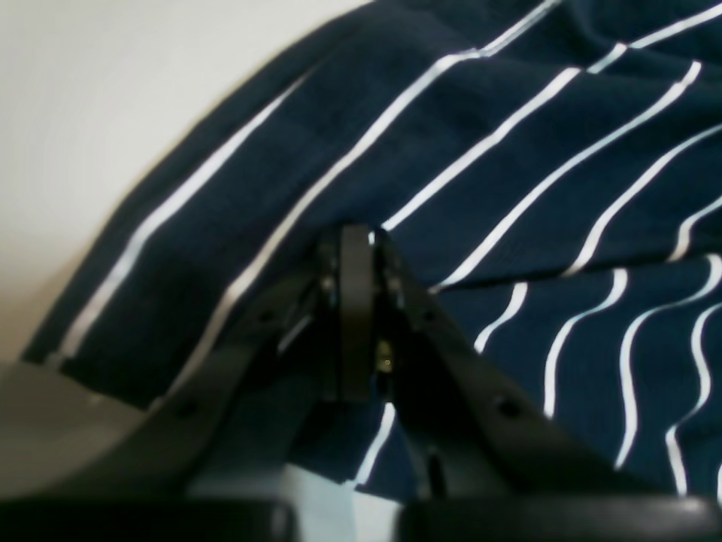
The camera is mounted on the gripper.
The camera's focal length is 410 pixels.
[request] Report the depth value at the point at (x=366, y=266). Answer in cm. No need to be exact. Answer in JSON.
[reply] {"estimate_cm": 10}
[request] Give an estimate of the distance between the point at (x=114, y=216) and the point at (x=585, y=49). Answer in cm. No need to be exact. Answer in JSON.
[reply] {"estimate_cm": 16}
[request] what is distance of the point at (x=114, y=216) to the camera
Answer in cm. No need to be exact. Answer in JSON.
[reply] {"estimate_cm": 10}
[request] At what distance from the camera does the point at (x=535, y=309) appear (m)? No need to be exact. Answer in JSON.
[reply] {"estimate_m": 0.14}
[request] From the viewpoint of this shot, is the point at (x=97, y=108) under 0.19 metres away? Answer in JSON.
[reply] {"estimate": true}
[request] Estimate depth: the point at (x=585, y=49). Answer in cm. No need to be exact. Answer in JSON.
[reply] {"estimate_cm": 14}
